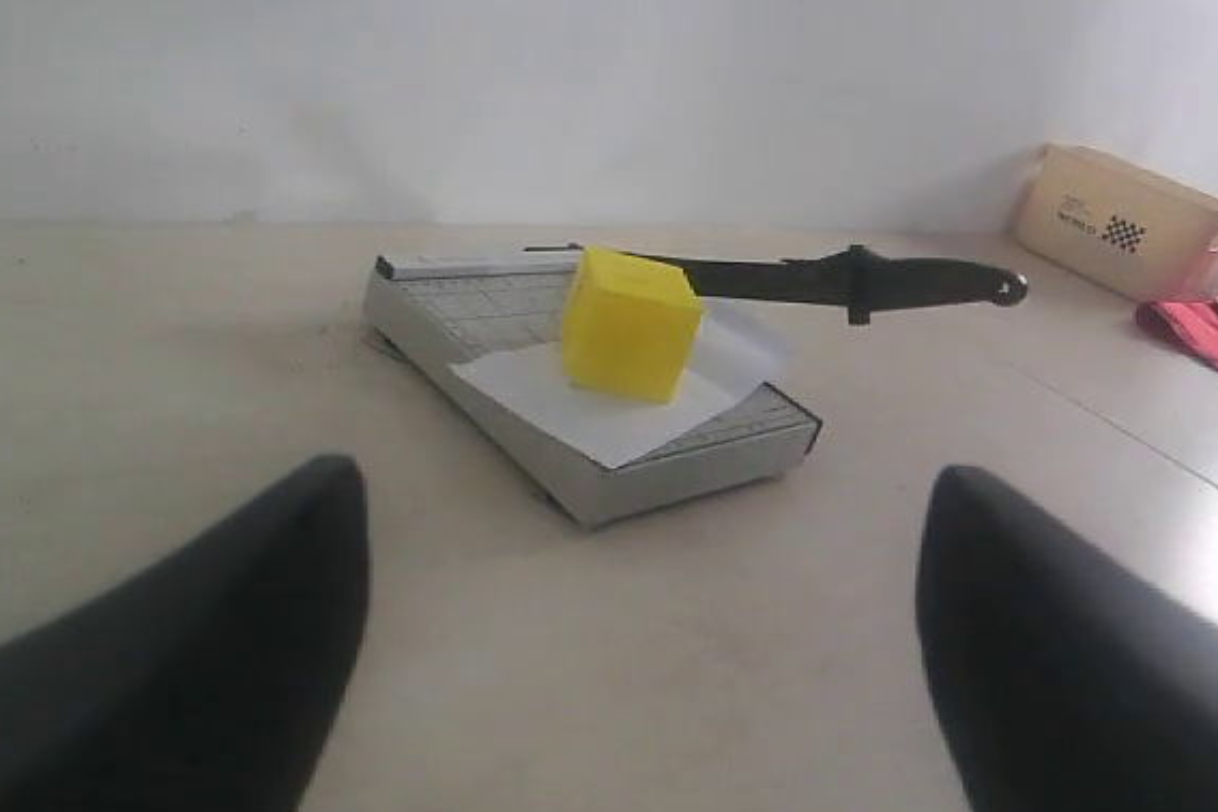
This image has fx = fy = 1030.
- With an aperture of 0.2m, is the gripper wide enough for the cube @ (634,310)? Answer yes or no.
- Yes
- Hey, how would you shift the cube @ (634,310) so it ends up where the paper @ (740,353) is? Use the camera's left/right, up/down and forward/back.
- Right: 0.064m / down: 0.028m / forward: 0.090m
